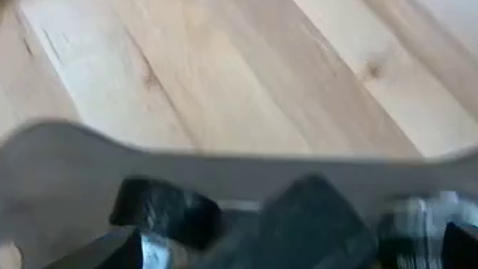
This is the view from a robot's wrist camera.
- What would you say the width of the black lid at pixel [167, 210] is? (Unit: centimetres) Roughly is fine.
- 2 cm
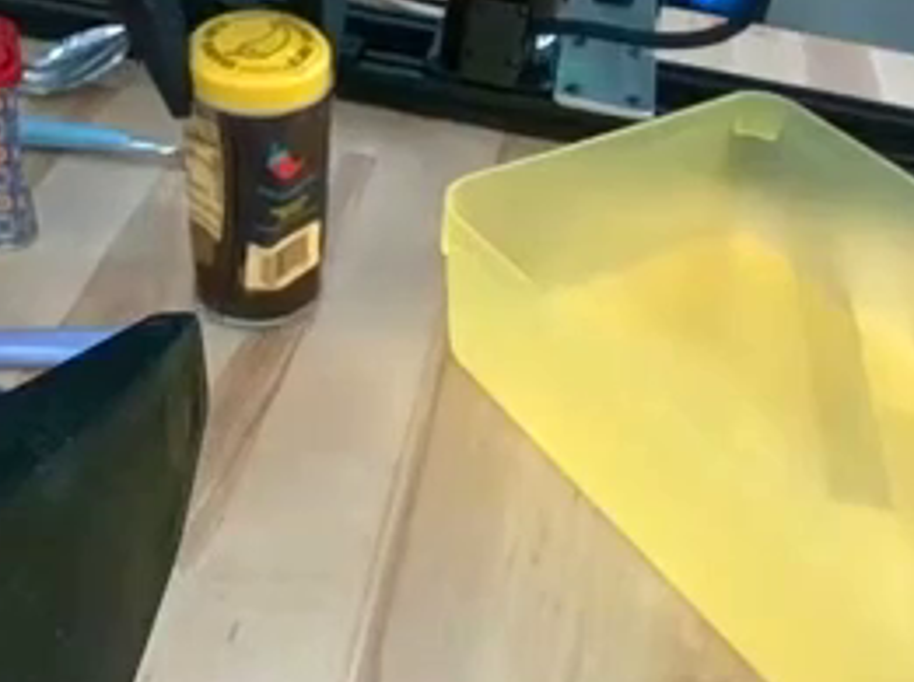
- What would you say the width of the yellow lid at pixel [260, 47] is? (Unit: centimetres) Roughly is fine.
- 4 cm
